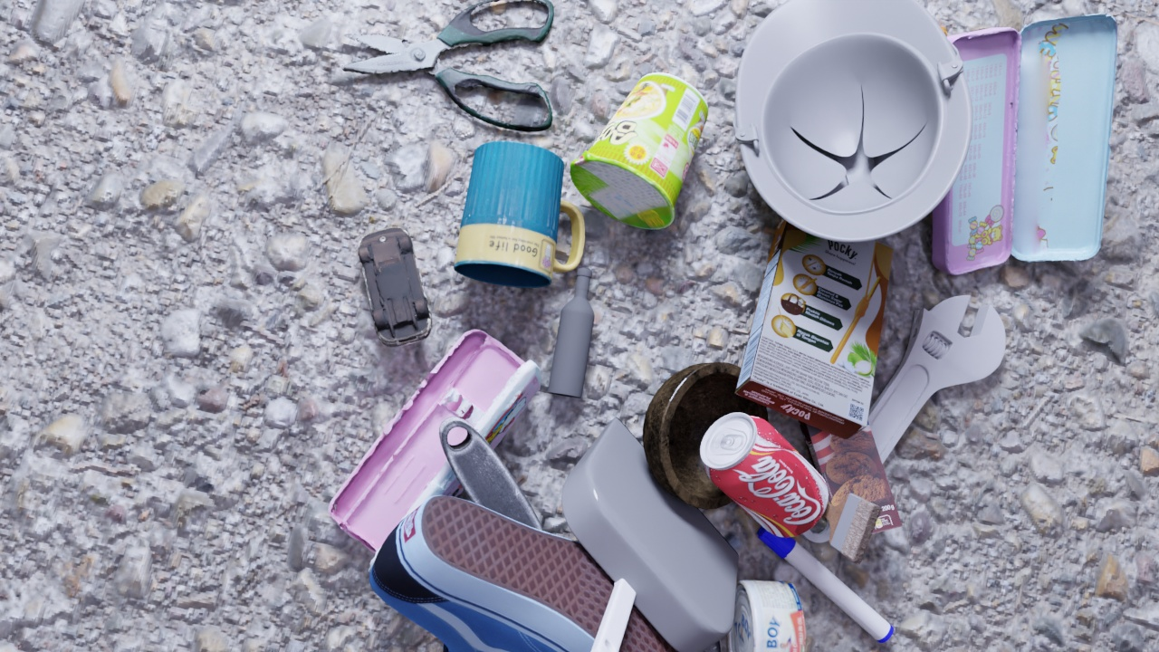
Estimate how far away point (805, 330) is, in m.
0.696
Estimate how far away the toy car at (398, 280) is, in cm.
71.1
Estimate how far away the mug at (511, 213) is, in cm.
71.3
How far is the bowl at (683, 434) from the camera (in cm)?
70.4
